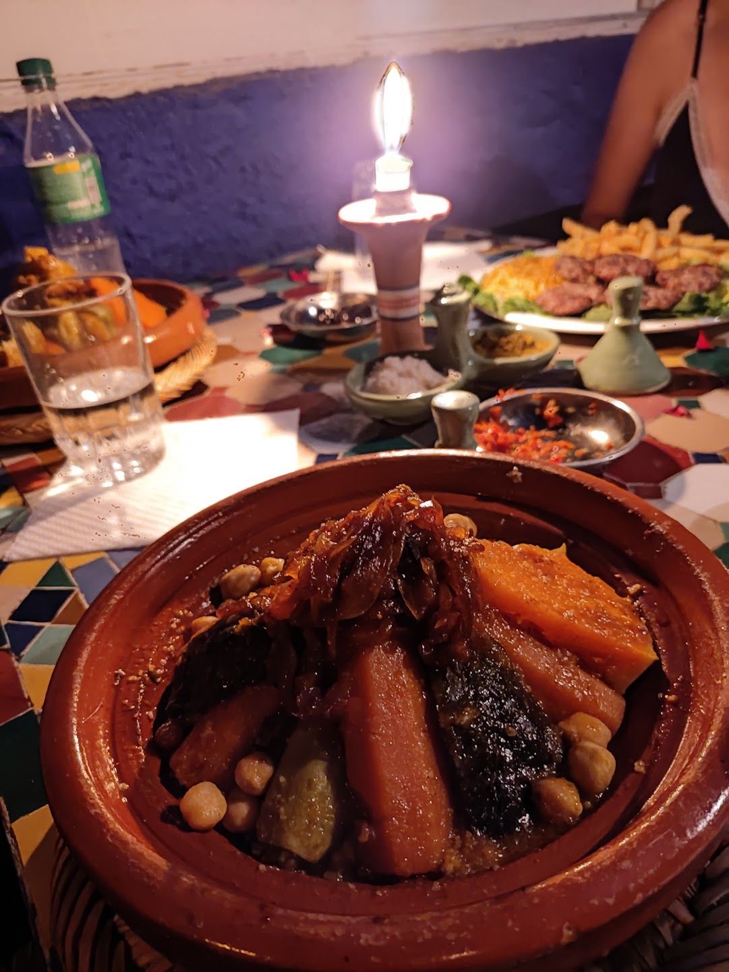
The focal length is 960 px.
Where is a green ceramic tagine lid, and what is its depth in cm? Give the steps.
Position in the image: (624, 348)
Opposite edges: (623, 394), (625, 277)
Span in the image = sqrt((625 - 623)**2 + (394 - 277)**2) = 117 px
Real span ~ 7.6 cm
Distance = focal length * real span / span in the image = 960 * 7.6 / 117 = 62.4 cm
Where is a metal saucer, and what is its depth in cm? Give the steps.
Position in the image: (578, 425)
Opposite edges: (483, 401), (640, 438)
Span in the image = sqrt((640 - 483)**2 + (438 - 401)**2) = 161 px
Real span ~ 9.4 cm
Distance = focal length * real span / span in the image = 960 * 9.4 / 161 = 56.0 cm
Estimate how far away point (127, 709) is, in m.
0.391
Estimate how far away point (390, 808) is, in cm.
35.7
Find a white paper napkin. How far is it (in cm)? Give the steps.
Position in the image: (164, 487)
Opposite edges: (4, 554), (295, 429)
Span in the image = sqrt((295 - 4)**2 + (554 - 429)**2) = 317 px
Real span ~ 19.6 cm
Distance = focal length * real span / span in the image = 960 * 19.6 / 317 = 59.4 cm
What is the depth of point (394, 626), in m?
0.379
